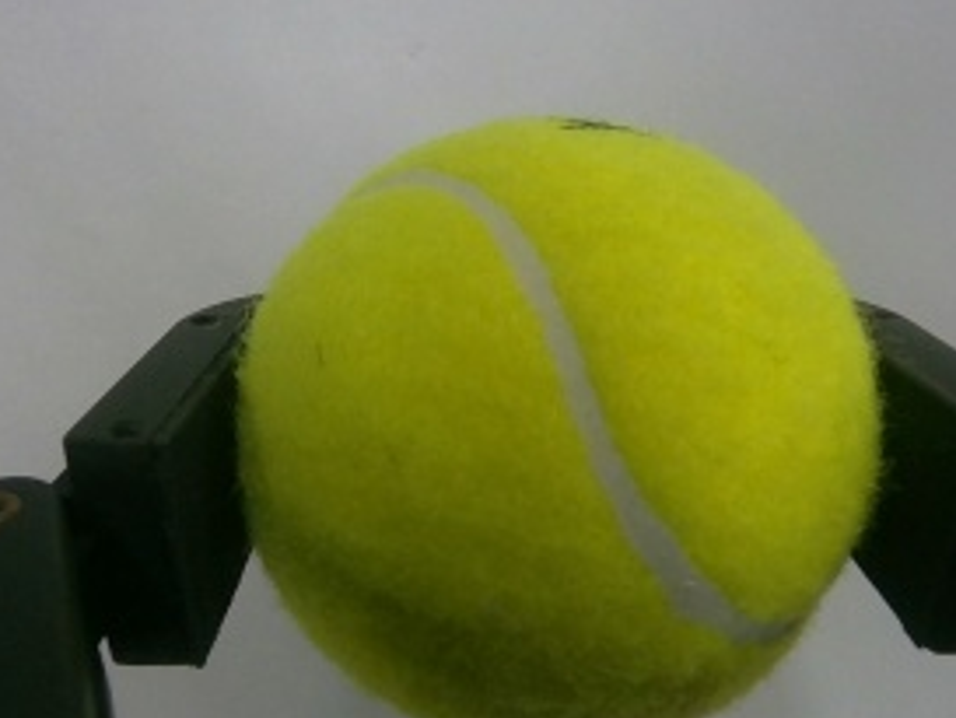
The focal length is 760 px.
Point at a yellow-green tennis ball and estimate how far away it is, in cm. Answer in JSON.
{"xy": [558, 408], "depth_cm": 6.4}
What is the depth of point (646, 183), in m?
0.072
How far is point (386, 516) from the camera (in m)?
0.067
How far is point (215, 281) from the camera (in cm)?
17.5
